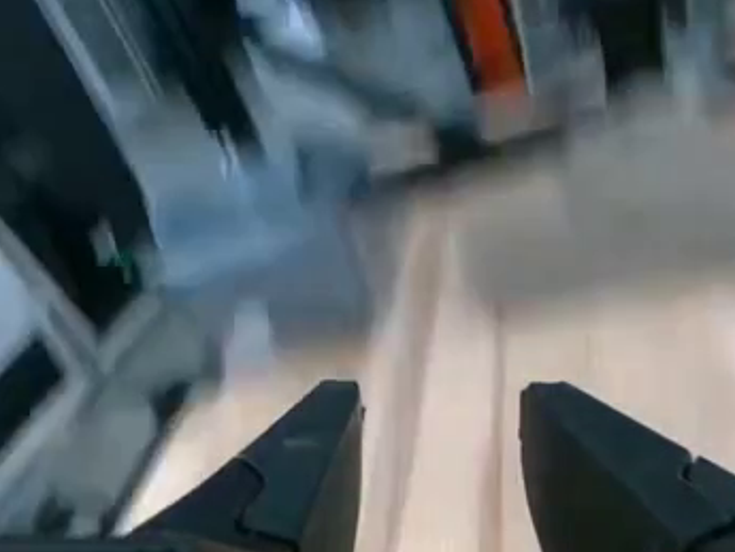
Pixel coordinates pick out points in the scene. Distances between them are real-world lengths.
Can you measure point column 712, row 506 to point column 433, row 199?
about 0.586m

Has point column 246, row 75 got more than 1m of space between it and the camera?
no

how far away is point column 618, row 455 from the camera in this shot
about 0.076m

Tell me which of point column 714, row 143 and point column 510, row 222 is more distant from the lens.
point column 510, row 222

